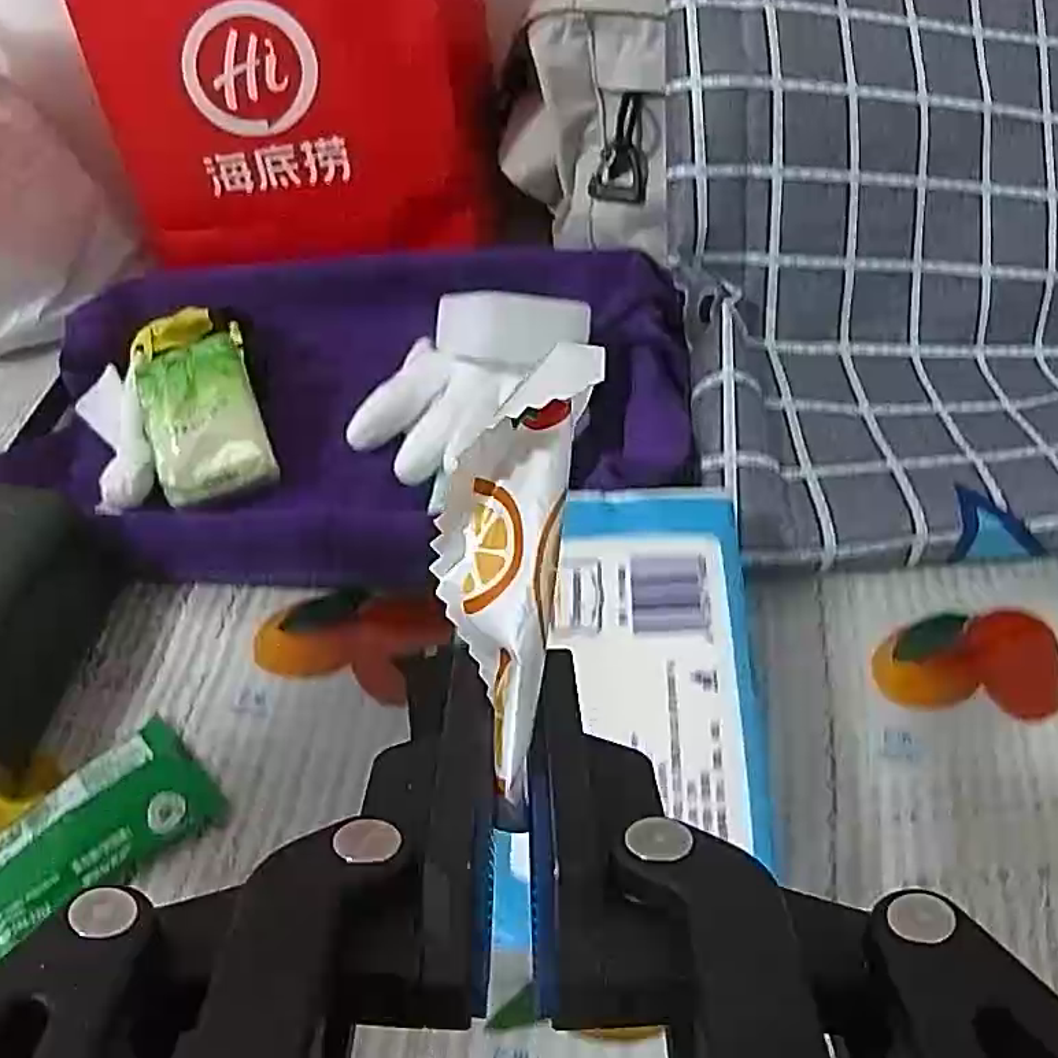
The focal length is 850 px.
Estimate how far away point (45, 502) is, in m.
0.319
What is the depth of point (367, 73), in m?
0.424
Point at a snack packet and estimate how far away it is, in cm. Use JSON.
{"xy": [496, 550], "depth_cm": 10.2}
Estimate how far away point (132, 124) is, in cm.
46.0
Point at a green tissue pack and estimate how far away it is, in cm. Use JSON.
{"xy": [132, 803], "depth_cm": 27.7}
